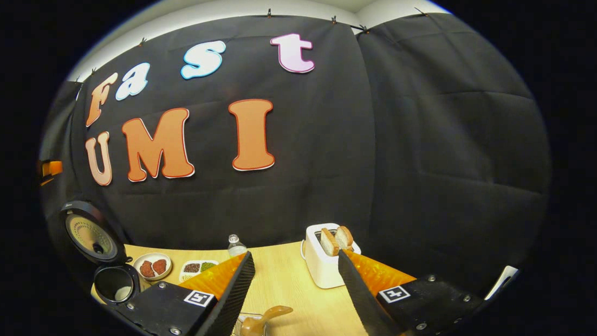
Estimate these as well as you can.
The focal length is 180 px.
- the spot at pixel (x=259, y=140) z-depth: 0.637 metres
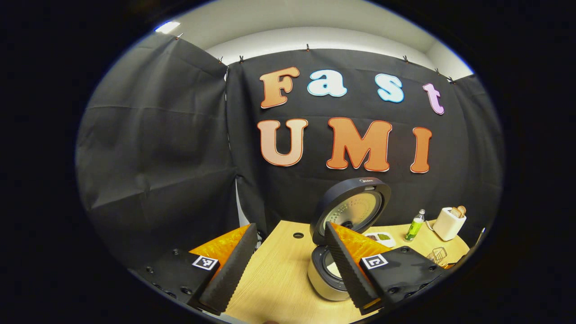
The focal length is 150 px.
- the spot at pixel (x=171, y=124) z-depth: 0.495 metres
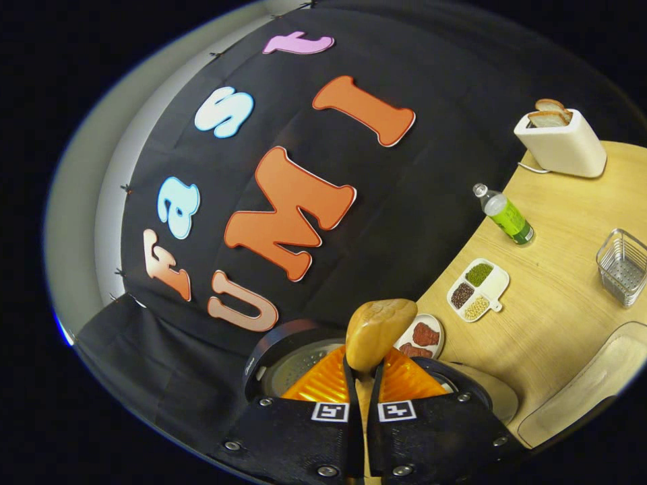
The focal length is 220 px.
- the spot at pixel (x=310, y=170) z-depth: 0.578 metres
